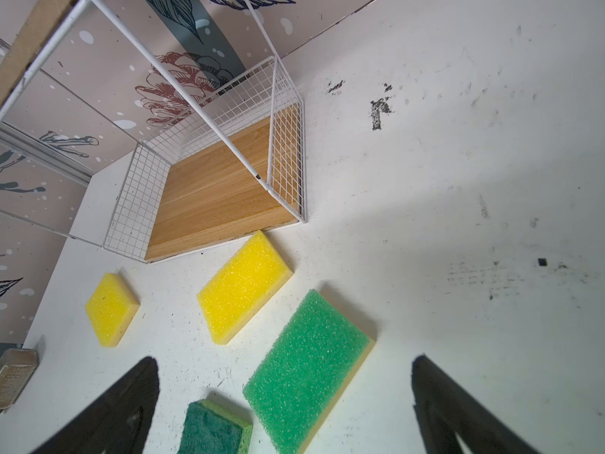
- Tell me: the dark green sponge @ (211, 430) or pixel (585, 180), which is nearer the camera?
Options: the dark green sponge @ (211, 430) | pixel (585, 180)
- pixel (585, 180)
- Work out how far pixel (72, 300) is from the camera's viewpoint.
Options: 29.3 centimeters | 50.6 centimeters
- 50.6 centimeters
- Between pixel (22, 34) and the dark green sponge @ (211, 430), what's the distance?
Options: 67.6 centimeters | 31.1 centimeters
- 31.1 centimeters
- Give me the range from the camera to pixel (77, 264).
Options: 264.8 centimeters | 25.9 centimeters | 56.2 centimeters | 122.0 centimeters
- 56.2 centimeters
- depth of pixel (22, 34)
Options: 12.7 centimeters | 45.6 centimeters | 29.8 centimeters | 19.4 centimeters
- 12.7 centimeters
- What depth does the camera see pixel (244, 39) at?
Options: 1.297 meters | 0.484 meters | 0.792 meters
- 0.484 meters
